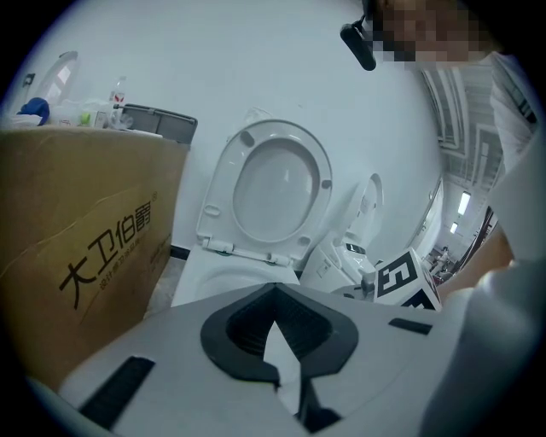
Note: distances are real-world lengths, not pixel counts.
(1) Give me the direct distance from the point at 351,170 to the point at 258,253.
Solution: 77.4 cm
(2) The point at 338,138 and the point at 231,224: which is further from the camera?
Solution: The point at 338,138
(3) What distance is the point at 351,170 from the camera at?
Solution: 72.8 cm
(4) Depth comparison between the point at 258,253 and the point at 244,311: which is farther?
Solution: The point at 258,253
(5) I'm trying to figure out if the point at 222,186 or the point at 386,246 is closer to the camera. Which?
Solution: The point at 222,186
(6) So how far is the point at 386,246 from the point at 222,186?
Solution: 192.1 cm
